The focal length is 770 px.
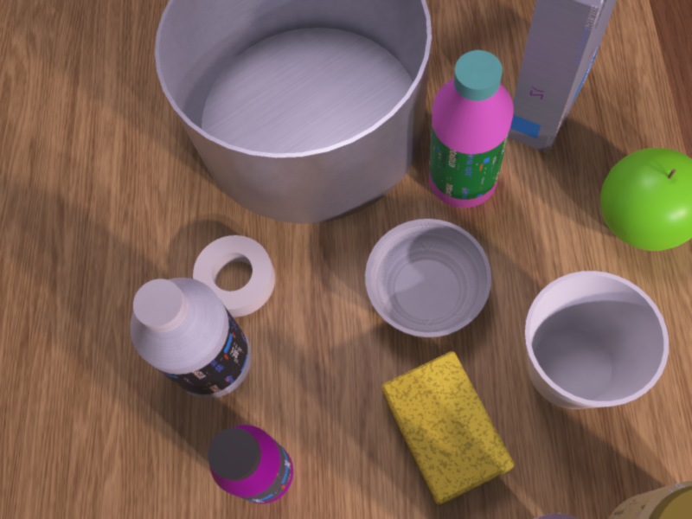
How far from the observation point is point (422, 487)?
0.54 meters

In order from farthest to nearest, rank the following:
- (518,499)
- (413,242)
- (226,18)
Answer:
(226,18) > (413,242) > (518,499)

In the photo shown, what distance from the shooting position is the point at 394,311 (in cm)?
57.8

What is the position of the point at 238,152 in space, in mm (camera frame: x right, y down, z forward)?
(-73, -73, 521)

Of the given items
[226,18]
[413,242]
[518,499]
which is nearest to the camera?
[518,499]

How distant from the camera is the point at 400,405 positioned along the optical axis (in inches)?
20.94

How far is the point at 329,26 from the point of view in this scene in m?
0.68

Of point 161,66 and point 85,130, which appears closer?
point 161,66

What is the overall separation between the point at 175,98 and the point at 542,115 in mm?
279

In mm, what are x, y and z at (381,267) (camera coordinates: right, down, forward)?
(27, 6, 586)

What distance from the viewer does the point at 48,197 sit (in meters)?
0.65

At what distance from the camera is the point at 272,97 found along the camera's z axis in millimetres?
664

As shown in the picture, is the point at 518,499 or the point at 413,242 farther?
the point at 413,242

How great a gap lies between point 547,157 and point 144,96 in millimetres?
353

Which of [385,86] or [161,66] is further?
[385,86]

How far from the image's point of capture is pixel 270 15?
0.66m

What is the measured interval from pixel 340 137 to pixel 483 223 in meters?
0.14

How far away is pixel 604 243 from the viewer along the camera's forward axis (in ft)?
1.96

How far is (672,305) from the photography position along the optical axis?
22.63 inches

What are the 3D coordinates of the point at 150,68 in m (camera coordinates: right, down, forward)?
(-0.176, -0.172, 0.690)

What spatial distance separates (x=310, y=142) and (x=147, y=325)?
25.0 cm

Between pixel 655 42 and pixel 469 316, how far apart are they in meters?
0.31

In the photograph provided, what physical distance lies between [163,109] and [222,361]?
0.27 m
